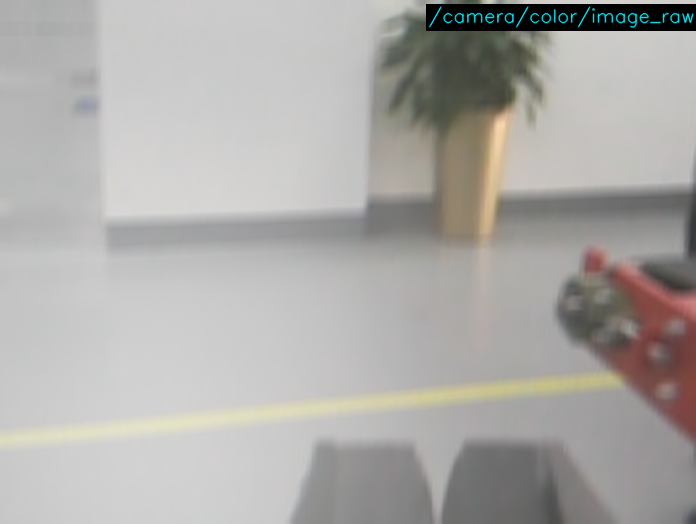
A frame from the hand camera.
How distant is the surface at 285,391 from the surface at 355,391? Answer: 0.17 m
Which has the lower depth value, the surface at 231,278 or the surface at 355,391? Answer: The surface at 355,391
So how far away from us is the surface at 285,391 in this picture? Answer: 2.37 m
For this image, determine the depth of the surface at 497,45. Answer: 3.40 m
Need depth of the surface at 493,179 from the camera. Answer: 3.67 m
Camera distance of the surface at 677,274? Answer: 0.83 m
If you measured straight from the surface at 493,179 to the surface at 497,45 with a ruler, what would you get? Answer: 0.53 m
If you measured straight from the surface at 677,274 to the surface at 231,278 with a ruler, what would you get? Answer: 2.50 m
